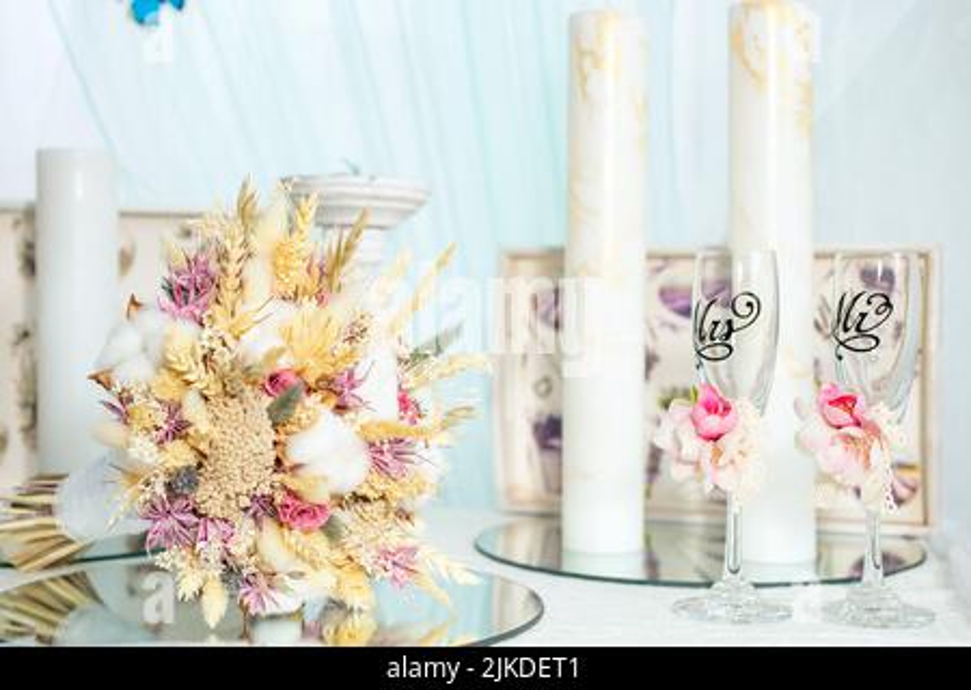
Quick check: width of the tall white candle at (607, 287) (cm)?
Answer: 5
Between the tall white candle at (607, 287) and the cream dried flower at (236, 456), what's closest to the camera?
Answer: cream dried flower
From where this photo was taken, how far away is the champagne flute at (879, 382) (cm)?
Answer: 120
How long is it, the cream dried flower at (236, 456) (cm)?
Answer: 7
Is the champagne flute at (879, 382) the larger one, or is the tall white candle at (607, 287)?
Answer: tall white candle
